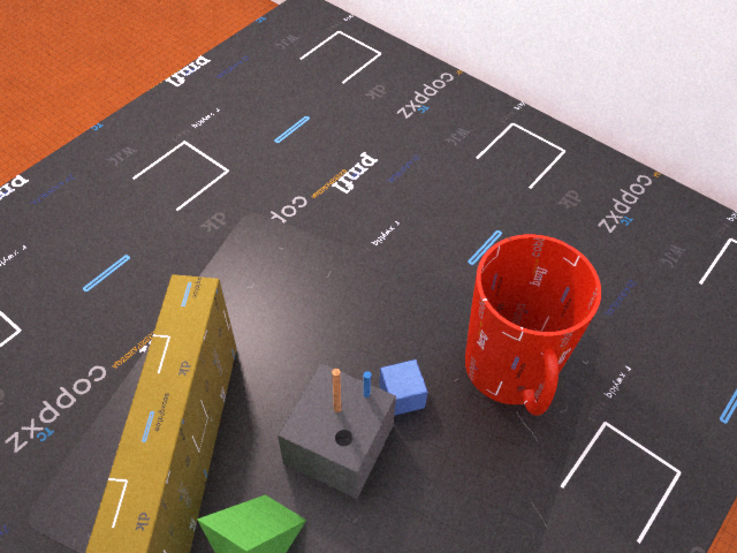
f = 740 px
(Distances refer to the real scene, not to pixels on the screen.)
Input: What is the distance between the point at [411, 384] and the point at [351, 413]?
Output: About 7.0 cm
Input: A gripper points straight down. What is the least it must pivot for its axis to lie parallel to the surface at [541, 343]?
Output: About 2 degrees
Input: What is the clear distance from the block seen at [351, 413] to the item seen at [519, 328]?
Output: About 8.2 cm
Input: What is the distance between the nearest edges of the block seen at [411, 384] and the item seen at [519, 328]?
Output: About 4.7 cm
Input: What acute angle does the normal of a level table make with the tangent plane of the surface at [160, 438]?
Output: About 90 degrees
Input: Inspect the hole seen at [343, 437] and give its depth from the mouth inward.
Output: About 1.5 cm
